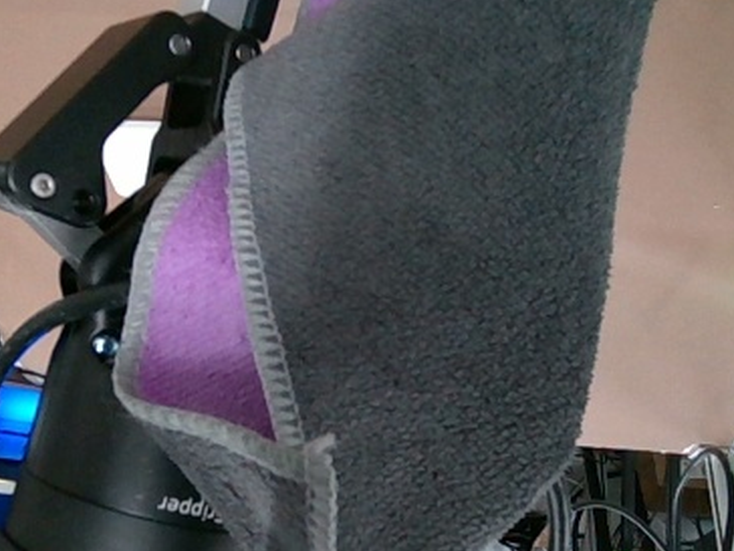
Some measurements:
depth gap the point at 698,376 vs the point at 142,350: 92.5 centimetres.
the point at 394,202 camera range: 15.4 centimetres.
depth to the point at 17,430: 22.8 centimetres.
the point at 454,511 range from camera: 14.2 centimetres.
